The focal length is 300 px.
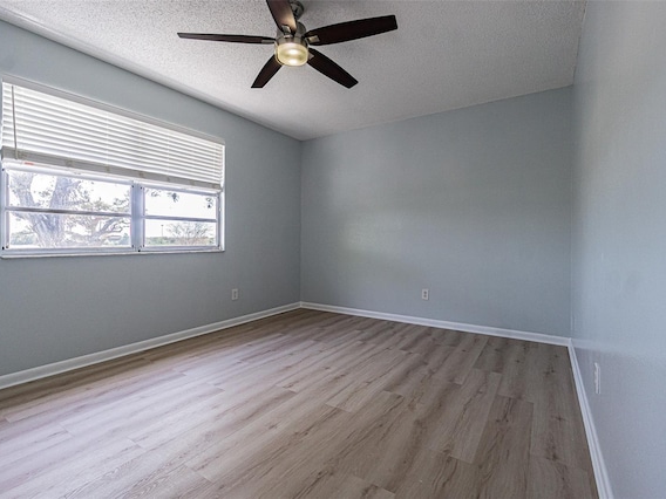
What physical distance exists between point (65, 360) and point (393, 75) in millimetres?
3805

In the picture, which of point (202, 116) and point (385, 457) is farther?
point (202, 116)

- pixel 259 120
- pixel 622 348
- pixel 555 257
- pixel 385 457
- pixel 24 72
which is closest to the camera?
pixel 622 348

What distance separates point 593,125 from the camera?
5.57 ft

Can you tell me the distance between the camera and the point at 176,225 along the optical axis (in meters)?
3.29

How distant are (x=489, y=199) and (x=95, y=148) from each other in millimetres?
3967

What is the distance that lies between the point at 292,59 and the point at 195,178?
1.93 metres

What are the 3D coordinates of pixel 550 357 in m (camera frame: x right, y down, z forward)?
(2.01, 1.00, 2.69)

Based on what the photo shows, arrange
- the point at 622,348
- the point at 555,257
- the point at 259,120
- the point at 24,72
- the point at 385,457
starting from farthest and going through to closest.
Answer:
the point at 259,120 → the point at 555,257 → the point at 24,72 → the point at 385,457 → the point at 622,348

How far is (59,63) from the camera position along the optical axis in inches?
94.7

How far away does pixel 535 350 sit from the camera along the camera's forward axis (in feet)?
9.41

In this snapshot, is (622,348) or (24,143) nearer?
(622,348)

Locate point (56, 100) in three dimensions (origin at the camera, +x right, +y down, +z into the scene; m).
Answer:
(-2.21, -1.20, 2.41)

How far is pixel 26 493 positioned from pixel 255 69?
3.14 meters

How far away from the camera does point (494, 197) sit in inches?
132

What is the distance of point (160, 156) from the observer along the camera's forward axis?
3.08 meters

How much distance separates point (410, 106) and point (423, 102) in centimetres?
16

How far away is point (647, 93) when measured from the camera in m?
0.83

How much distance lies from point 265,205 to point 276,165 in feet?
2.10

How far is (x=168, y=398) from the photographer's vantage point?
6.74ft

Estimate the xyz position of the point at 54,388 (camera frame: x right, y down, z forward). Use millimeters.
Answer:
(-2030, 1014, 2189)

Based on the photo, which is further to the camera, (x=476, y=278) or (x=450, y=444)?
(x=476, y=278)

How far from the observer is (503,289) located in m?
3.29
